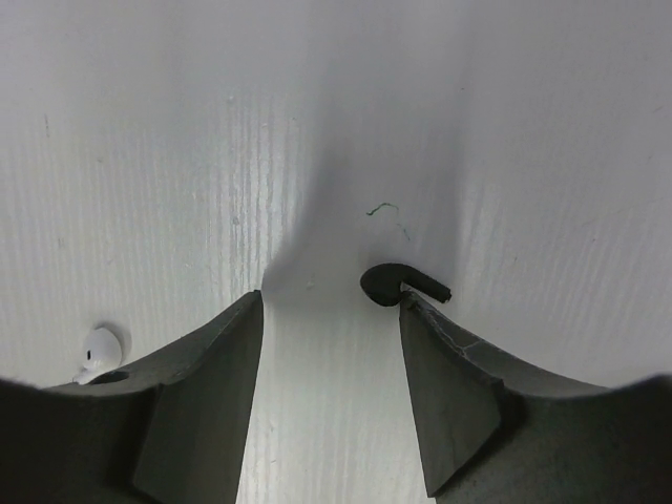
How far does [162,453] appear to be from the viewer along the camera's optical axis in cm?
6.4

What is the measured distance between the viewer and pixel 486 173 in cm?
13.4

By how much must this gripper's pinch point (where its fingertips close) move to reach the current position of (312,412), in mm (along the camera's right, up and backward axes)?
(-8, -49, -20)

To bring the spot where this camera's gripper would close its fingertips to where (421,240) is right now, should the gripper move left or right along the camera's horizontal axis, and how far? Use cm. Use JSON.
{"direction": "right", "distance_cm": 3.2}

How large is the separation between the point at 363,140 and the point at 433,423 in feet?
0.288

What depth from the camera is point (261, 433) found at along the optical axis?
176 millimetres

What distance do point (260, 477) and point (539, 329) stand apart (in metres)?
0.135

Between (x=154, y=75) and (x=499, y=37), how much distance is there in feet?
0.362

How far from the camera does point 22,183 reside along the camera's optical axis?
15.2 cm

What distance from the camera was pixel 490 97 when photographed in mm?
127

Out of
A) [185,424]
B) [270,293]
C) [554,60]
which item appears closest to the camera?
[185,424]

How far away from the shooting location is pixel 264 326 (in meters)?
0.160

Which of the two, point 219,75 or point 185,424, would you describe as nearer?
point 185,424

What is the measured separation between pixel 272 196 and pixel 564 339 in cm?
11.8

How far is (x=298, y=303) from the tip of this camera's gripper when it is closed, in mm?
14

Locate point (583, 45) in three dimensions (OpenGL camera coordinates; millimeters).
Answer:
(73, 62, -120)

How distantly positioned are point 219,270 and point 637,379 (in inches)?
6.34

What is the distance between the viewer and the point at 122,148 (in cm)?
14.4

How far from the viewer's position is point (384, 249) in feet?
0.477

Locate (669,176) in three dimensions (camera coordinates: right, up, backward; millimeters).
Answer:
(106, 24, -129)

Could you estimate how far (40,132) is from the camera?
145 mm

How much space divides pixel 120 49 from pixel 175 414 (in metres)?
0.123

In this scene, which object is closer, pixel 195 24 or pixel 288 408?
pixel 195 24

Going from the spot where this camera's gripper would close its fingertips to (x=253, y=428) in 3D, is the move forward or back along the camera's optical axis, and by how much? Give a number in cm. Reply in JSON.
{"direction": "forward", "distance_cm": 2.6}

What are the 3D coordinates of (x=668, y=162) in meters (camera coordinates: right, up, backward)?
(0.104, 0.029, -0.127)

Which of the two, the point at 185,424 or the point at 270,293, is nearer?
the point at 185,424

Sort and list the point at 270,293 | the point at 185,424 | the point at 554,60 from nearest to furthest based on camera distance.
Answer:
the point at 185,424
the point at 554,60
the point at 270,293
